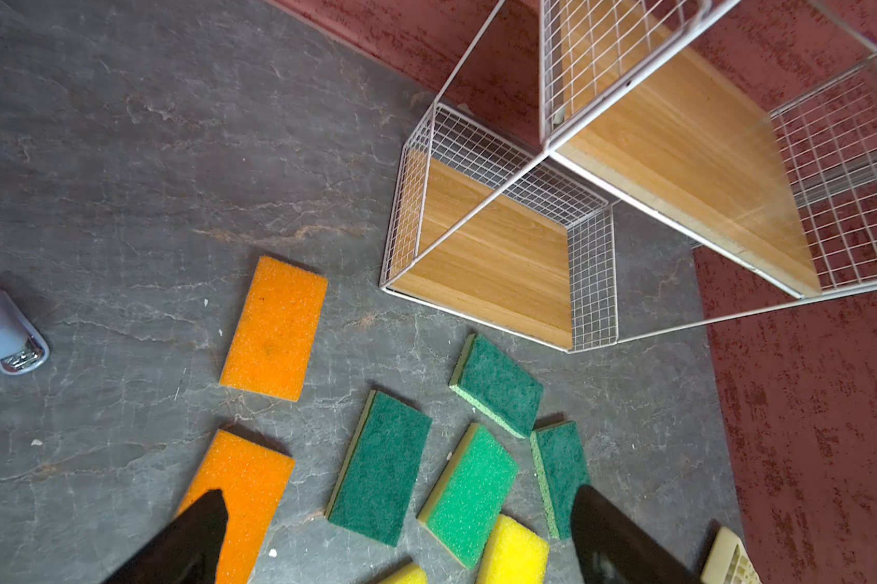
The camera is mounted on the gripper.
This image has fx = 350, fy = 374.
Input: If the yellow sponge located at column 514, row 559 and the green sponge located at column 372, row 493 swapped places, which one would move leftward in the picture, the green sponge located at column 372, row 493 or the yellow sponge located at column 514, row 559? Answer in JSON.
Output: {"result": "the yellow sponge"}
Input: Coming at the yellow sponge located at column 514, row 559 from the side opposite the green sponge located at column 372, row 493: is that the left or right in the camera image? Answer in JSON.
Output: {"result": "right"}
